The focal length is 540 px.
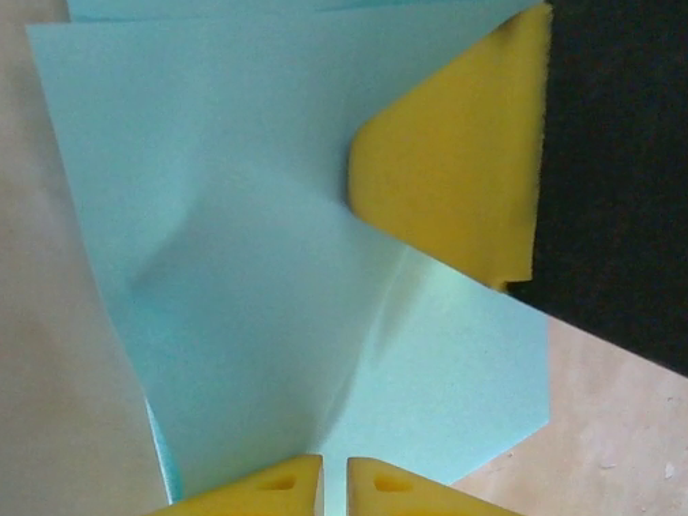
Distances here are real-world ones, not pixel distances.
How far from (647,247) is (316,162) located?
0.174ft

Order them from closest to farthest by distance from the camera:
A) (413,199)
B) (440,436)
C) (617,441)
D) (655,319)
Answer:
(655,319) < (413,199) < (440,436) < (617,441)

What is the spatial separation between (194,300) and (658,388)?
0.539 feet

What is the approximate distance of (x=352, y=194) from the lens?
9.4 cm

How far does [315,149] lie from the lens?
0.092m

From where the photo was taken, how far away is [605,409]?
158 mm

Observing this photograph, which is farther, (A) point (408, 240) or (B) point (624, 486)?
(B) point (624, 486)

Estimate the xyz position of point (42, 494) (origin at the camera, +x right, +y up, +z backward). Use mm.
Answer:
(-41, -32, -70)

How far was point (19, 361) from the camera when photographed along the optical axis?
0.068 m

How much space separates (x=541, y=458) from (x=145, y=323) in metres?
0.112

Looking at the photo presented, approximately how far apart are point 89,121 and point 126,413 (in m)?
0.041

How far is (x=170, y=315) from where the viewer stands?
7.9cm

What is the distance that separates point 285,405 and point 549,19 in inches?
2.72

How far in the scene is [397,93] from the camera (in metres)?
0.101

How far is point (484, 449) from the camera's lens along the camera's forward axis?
125mm

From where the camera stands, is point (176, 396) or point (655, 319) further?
point (176, 396)

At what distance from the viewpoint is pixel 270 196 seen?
8.7 centimetres

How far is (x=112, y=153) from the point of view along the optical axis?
0.073 meters

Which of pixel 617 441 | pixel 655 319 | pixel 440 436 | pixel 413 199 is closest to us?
pixel 655 319

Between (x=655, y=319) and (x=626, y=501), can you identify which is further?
(x=626, y=501)

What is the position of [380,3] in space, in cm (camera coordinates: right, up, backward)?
(0.6, 4.5, -9.8)

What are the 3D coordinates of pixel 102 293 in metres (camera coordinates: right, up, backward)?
(-0.033, -0.005, -0.073)

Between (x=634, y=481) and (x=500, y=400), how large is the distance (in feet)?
0.276
